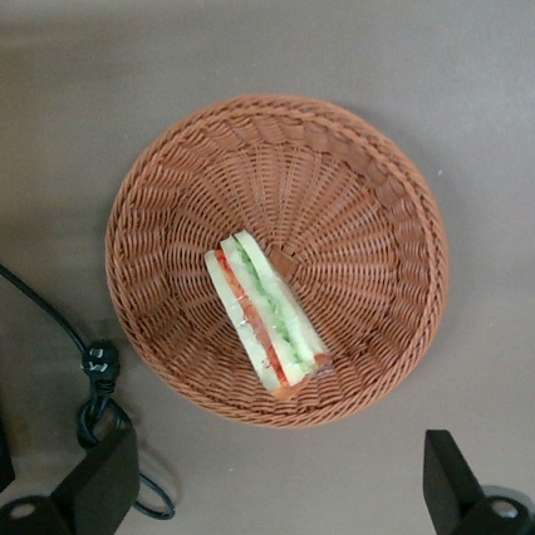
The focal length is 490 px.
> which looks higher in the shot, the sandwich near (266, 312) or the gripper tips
the sandwich near (266, 312)
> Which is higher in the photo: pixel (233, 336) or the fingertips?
pixel (233, 336)
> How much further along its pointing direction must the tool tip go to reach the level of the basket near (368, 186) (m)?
0.283 m
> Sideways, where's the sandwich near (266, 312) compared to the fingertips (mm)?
30 mm to the left
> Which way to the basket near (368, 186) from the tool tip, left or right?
right
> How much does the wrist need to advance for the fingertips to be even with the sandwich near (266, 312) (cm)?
22.9 cm
